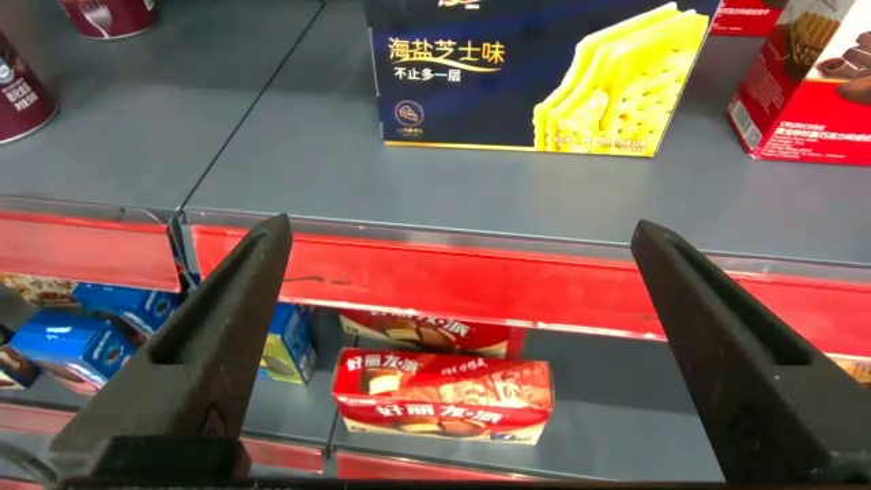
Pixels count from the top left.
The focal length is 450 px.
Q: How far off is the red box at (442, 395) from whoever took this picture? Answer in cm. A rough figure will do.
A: 50 cm
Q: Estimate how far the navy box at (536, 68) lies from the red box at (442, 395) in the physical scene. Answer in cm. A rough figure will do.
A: 38 cm
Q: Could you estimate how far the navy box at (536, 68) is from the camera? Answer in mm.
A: 227 mm
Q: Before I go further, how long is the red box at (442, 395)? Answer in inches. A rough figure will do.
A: 10 in
